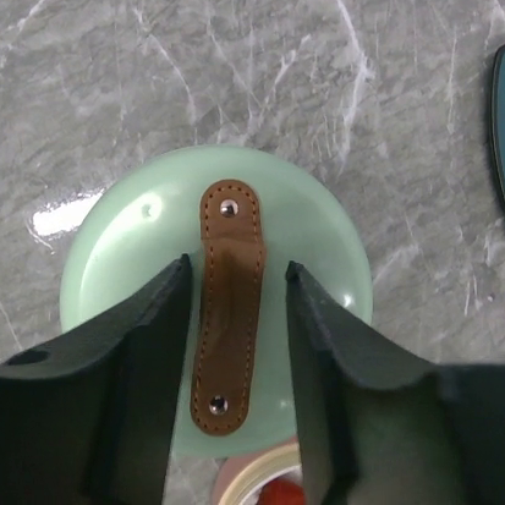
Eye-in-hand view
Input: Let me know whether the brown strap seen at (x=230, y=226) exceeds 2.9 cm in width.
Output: No
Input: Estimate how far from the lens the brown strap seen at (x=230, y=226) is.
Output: The brown strap seen at (x=230, y=226) sits 15.6 cm from the camera.
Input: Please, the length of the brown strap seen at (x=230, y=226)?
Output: Tip to tip, the brown strap seen at (x=230, y=226) measures about 8.4 cm.
